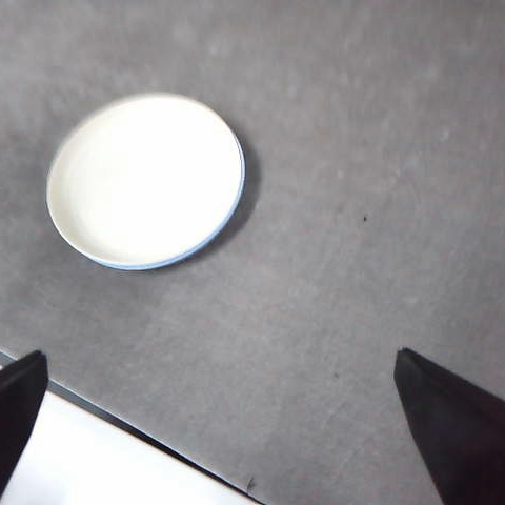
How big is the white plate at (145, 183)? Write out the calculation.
Physical span ~ 20.1 cm
Edge pixels: (77, 249), (214, 113)
Apparent span = sqrt((214 - 77)**2 + (249 - 113)**2) = 193 px
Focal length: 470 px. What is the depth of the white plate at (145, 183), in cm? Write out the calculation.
Depth = focal length * physical span / apparent span = 470 * 20.1 / 193 = 48.9 cm
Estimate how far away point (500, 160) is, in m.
0.440
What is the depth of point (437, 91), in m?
0.490
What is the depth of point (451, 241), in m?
0.415
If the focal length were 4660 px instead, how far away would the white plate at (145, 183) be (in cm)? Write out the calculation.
Depth = focal length * physical span / apparent span = 4660 * 20.1 / 193 = 485.3 cm
